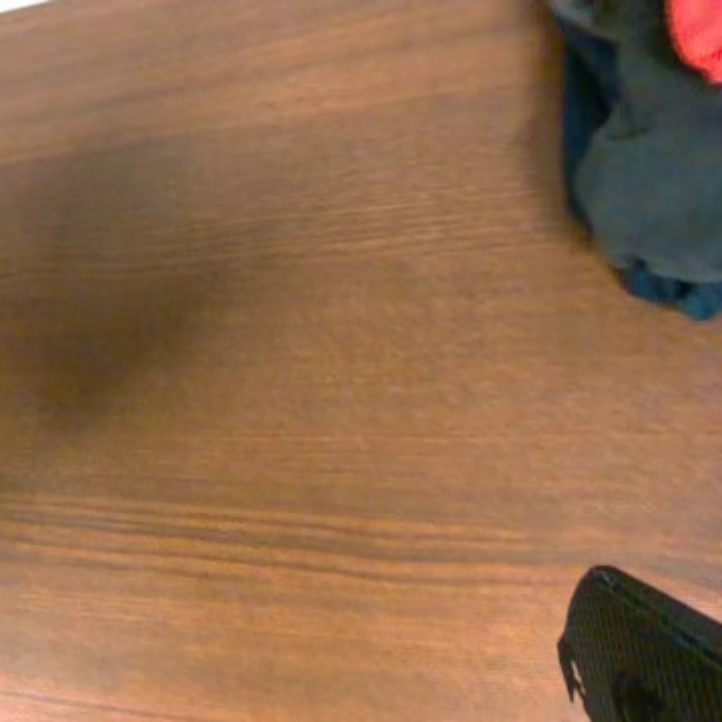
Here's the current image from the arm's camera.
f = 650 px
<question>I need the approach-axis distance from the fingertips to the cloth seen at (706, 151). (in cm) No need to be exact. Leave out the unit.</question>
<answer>20</answer>
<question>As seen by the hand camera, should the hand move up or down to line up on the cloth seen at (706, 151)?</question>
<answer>up</answer>
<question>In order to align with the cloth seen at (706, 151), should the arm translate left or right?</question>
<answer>right</answer>
